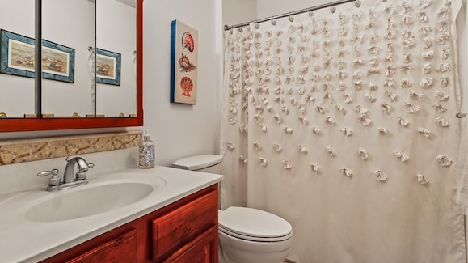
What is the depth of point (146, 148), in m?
1.334
